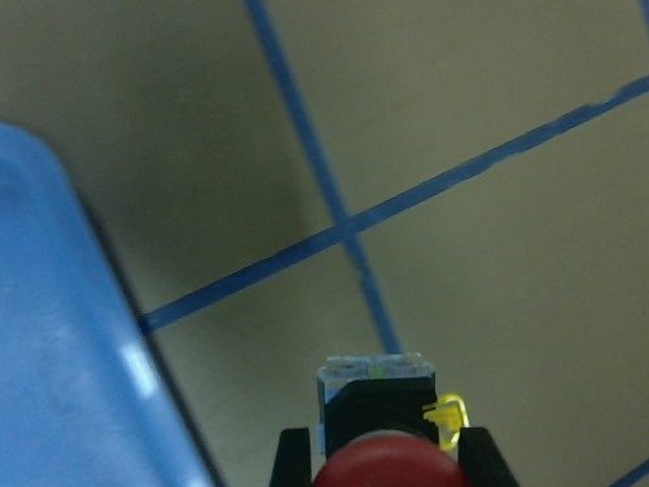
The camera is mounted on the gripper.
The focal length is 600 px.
**How far from the camera would you say the point at (51,459) is?
Options: 30.0 inches | 11.8 inches | 18.8 inches**
11.8 inches

**Quick one: depth of the point at (637,368)?
Options: 8.0 inches | 16.0 inches | 31.9 inches**
16.0 inches

**Which has the larger distance to the camera, the point at (387,413) or the point at (315,356)?
Options: the point at (387,413) | the point at (315,356)**
the point at (315,356)

